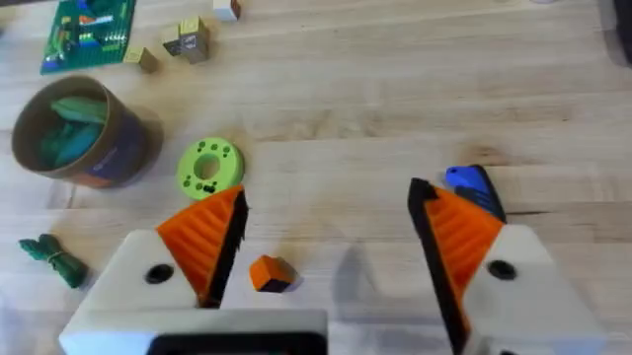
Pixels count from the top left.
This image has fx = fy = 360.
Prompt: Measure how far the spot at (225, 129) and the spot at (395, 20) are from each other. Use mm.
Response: 306 millimeters.

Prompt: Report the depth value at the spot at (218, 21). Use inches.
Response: 24.2 inches.

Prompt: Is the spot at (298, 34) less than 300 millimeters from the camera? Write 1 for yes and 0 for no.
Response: 0

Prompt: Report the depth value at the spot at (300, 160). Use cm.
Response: 49.5 centimeters.

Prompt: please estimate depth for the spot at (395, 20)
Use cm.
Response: 55.1 centimeters.

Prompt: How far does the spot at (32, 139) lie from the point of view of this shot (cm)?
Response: 48.3 centimeters.

